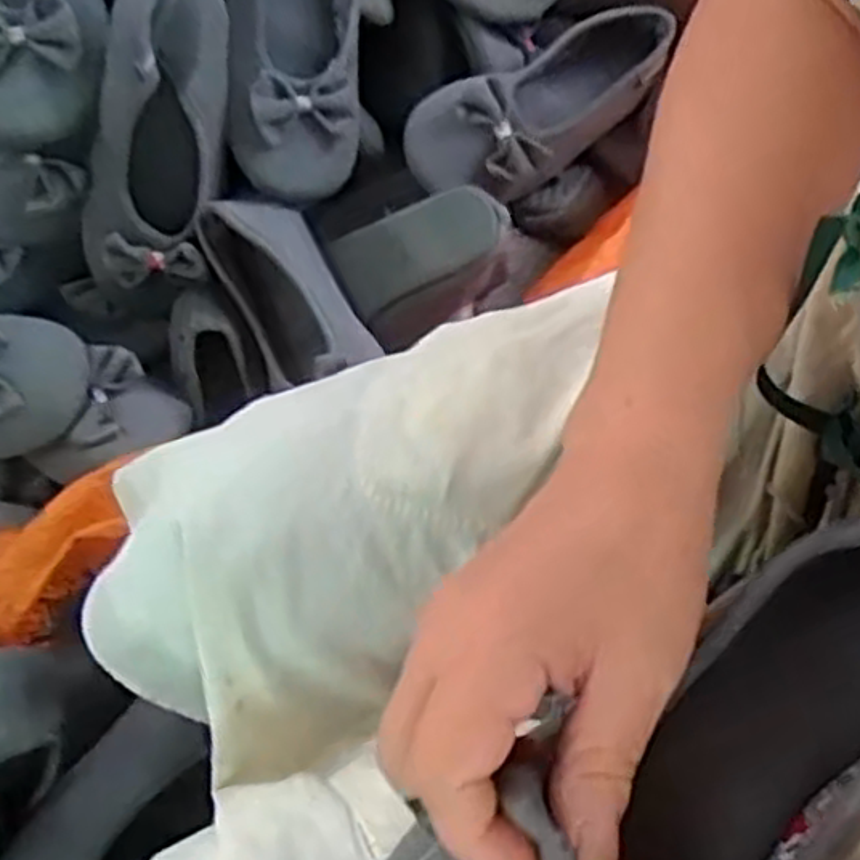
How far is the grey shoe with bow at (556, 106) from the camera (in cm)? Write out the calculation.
Opposite edges: (405, 161), (676, 29)
Real size ≈ 22.1 cm
Apparent size = √((676 - 405)² + (161 - 29)²) = 301 px
Focal length ≈ 1000 px
Depth = focal length · real size / apparent size = 1000 · 22.1 / 301 = 73.4 cm
